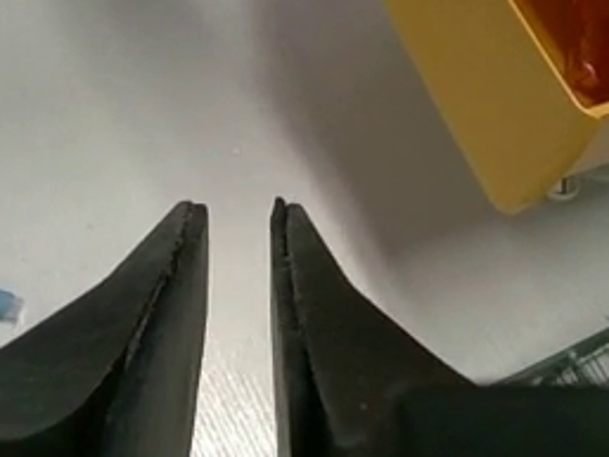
what depth is the surface at (567, 245) at
Round it. Say it as you would aloud.
Twenty inches.

what depth is the surface at (79, 415) at
Round it. Say it as you would aloud.
Three inches.

what depth is the surface at (219, 237) at
Round it. Say it as you would aloud.
Eighteen inches.

what depth is the surface at (74, 342) at
Round it. Say it as you would aloud.
Four inches.

what depth is the surface at (233, 401) at
Round it. Say it as you would aloud.
Seventeen inches.

what depth is the surface at (396, 247) at
Round it. Say it as you would aloud.
Nineteen inches.

What depth would a depth sensor at the camera report for the surface at (219, 69)? Round it. Say it as you would aloud.
Twenty inches.

